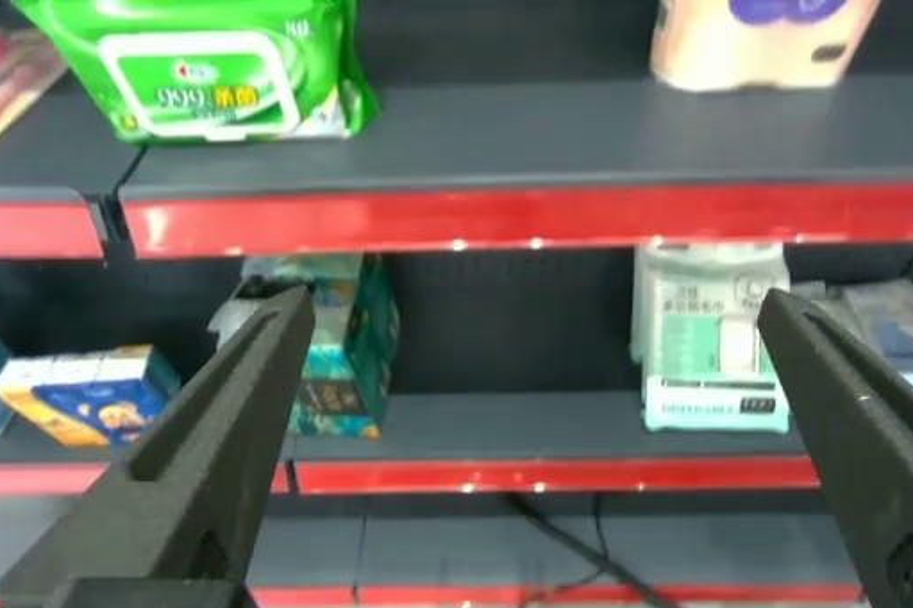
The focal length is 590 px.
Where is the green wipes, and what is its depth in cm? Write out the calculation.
Position in the image: (193, 72)
Opposite edges: (75, 71), (361, 71)
Size in the image = 361 - 75 = 286 px
Physical size ≈ 19.8 cm
Distance = focal length × physical size / size in the image = 590 × 19.8 / 286 = 40.8 cm
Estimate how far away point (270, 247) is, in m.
0.433
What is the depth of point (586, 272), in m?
0.799
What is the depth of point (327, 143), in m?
0.444
